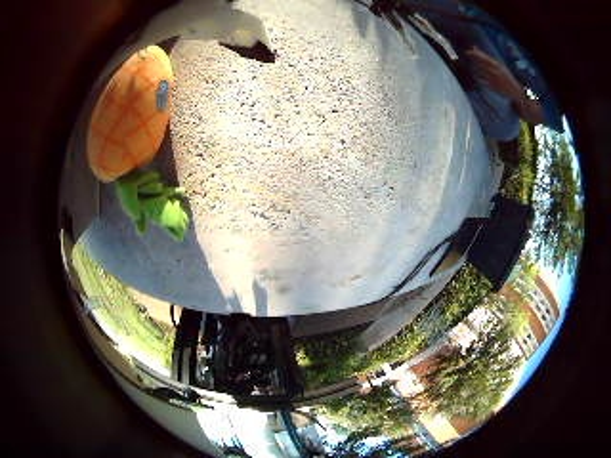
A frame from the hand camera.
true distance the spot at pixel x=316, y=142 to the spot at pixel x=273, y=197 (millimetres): 68
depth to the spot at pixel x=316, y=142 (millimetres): 129
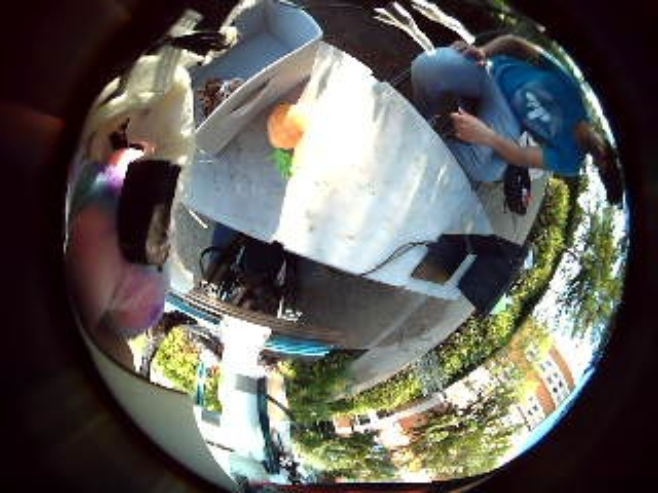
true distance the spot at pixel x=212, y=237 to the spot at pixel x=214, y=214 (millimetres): 303
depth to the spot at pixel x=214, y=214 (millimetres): 368
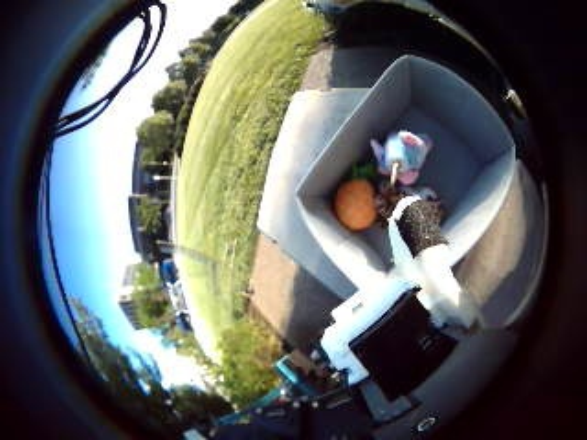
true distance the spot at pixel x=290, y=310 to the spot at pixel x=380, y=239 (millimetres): 1398
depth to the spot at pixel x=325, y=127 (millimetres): 366
